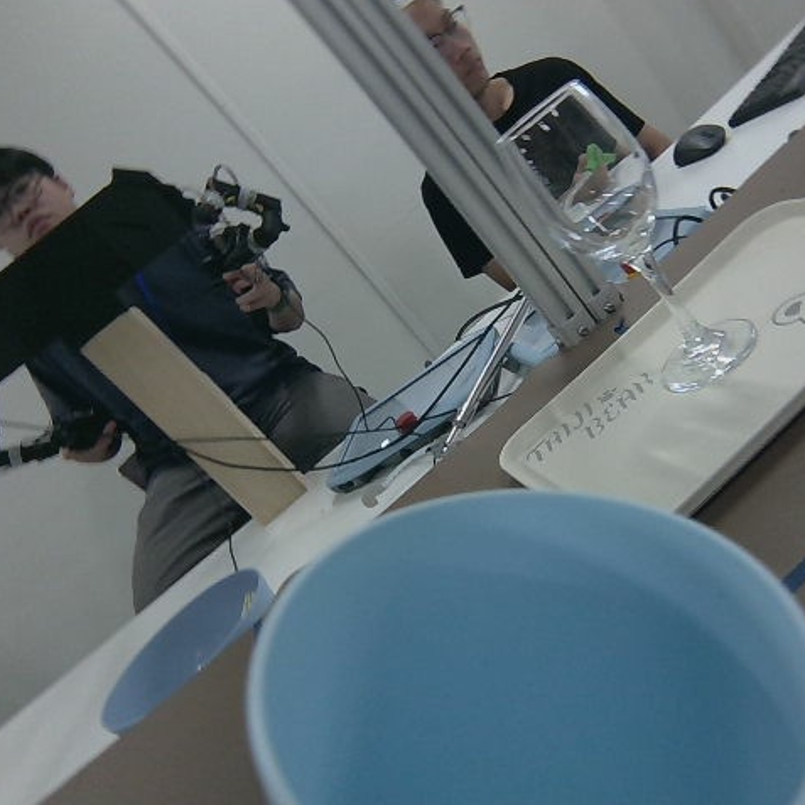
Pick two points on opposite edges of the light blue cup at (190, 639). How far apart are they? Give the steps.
Actual span ≈ 19.8 cm
Edge pixels: (101, 714), (263, 579)
Apparent span = √((263 - 101)² + (714 - 579)²) = 211 px
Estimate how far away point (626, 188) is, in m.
0.471
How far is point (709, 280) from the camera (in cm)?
62.8
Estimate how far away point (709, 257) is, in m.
0.636
